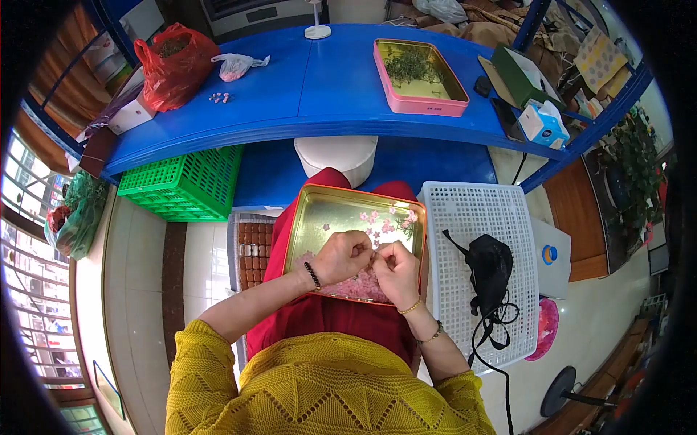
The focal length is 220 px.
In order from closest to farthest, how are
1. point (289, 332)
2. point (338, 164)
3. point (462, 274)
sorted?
point (289, 332) < point (462, 274) < point (338, 164)

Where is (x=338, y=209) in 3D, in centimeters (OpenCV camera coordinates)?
(-0.8, -2.0, 45.7)

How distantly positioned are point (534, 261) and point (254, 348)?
927 millimetres

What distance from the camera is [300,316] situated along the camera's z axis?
0.347m

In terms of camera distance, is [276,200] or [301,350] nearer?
[301,350]

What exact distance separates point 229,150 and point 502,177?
1555 mm

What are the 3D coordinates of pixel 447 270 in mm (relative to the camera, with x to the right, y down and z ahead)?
(308, 153, 595)

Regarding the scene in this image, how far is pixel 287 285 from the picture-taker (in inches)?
11.57

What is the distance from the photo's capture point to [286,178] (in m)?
0.990

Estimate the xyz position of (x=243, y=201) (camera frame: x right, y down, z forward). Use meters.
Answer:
(-0.484, -0.082, 1.013)

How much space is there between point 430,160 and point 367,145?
0.404 metres

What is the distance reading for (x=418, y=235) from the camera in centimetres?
44.2

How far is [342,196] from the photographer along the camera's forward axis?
0.461m

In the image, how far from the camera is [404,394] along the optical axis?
0.179 metres

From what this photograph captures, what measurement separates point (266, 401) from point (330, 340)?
147 mm

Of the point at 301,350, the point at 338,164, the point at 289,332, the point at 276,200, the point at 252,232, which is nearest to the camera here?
the point at 301,350

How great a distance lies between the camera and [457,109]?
17.76 inches

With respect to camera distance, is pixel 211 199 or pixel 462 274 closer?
pixel 462 274

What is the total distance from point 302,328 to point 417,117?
1.784 feet

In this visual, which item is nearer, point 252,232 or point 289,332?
point 289,332

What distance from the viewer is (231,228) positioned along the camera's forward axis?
0.521m

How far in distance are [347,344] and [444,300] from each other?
0.415 metres

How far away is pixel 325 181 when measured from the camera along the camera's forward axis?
49.4 cm
